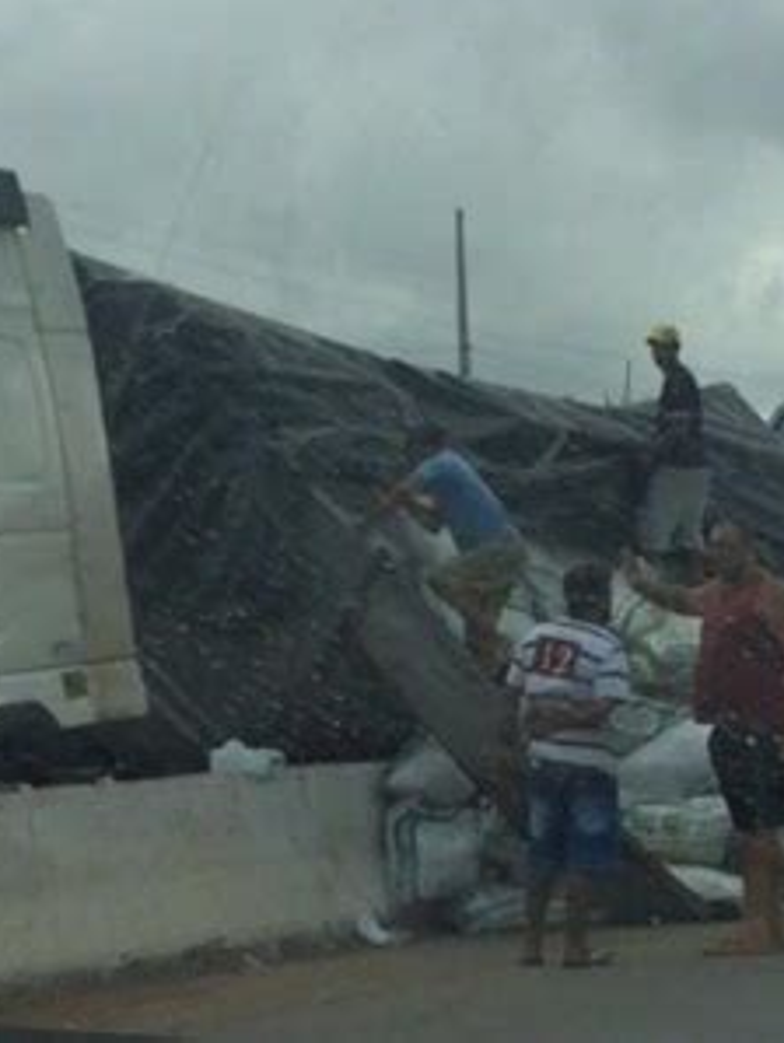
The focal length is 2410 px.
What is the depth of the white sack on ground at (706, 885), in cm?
1219.5
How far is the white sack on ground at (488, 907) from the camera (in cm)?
1190.6
